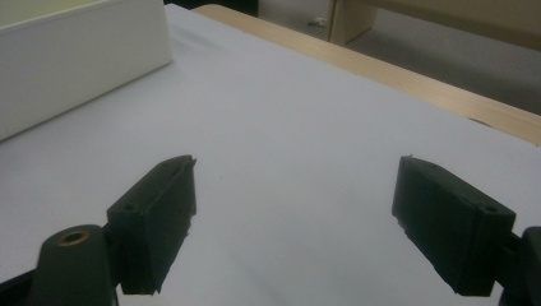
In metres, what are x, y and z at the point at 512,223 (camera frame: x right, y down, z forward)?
(0.056, 0.017, 0.064)

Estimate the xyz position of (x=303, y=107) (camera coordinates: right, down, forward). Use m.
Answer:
(0.037, -0.051, 0.315)

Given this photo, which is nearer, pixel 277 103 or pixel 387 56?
pixel 277 103

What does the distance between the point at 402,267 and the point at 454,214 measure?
148 mm

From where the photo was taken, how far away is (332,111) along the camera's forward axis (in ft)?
1.019

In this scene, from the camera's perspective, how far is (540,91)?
1552 mm

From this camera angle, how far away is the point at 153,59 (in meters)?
0.350

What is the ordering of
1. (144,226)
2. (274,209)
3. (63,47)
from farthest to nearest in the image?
1. (63,47)
2. (274,209)
3. (144,226)

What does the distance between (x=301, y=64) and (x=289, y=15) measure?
6.880 feet

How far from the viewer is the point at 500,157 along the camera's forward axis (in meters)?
0.266

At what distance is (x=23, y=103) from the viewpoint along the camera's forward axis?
26.7 centimetres

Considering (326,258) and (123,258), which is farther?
(326,258)

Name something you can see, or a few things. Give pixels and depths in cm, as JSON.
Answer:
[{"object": "white bin", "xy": [77, 58], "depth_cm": 28.2}]

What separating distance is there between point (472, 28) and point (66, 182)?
172.4 centimetres

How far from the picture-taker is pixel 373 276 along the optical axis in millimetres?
191

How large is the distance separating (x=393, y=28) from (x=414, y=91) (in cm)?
203.4

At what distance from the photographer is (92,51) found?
0.290 m

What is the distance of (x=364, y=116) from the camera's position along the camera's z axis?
306mm
